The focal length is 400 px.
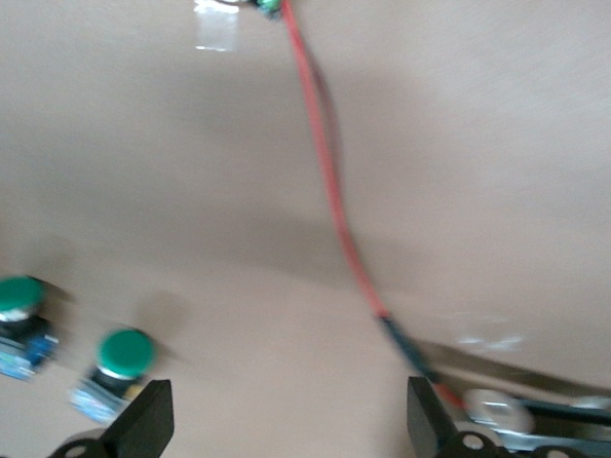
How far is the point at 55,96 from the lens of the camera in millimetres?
261

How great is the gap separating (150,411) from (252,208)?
14.7cm

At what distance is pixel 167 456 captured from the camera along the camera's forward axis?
361mm

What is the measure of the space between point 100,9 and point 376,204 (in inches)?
7.79

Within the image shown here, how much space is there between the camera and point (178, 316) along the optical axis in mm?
302

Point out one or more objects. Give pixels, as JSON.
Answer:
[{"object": "red wire", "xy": [331, 181]}]

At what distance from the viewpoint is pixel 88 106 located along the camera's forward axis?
0.848ft

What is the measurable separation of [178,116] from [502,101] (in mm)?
186

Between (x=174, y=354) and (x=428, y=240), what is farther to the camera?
(x=174, y=354)

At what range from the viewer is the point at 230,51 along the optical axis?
0.747 ft

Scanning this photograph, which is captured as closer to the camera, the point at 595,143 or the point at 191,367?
the point at 595,143

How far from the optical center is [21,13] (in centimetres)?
24.8

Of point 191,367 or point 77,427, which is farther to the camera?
point 77,427

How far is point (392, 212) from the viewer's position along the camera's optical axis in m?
0.238

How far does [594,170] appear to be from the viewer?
0.676ft

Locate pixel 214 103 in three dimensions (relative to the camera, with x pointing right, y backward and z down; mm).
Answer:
(-54, -239, -75)

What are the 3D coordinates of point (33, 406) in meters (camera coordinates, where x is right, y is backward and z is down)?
(-0.257, -0.378, 0.168)

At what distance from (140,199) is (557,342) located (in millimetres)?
287
